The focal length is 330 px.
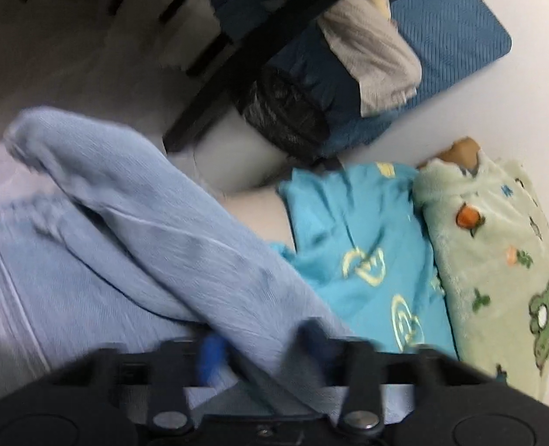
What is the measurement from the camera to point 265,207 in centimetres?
28.5

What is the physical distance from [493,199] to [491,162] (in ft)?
0.459

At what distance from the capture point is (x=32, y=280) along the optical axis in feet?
0.367

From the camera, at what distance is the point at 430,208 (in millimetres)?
479

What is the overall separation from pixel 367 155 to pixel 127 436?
114.7 centimetres

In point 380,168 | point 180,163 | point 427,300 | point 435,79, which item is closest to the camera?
point 427,300

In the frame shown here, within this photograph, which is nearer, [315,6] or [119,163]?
[119,163]

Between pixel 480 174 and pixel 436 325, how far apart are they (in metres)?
0.285

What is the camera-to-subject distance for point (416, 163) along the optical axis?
1002mm

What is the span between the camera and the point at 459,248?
453 mm

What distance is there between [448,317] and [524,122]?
76.5 centimetres

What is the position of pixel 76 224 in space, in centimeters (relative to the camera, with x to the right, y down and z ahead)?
(-9.2, -0.1, 13.1)

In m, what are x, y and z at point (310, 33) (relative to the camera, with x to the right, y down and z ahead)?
(0.083, -0.432, 0.644)

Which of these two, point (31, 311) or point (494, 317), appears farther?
point (494, 317)

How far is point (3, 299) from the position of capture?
0.319ft

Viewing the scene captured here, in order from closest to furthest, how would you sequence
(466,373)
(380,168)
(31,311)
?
1. (466,373)
2. (31,311)
3. (380,168)

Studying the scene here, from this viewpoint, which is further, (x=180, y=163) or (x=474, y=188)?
(x=180, y=163)

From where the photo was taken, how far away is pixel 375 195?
1.430 ft

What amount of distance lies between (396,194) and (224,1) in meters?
0.666

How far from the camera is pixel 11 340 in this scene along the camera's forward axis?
3.56 inches

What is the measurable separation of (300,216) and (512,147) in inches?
36.70

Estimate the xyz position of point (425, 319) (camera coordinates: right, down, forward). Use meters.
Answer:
(0.204, 0.126, 0.387)

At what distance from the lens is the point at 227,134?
2.186 feet
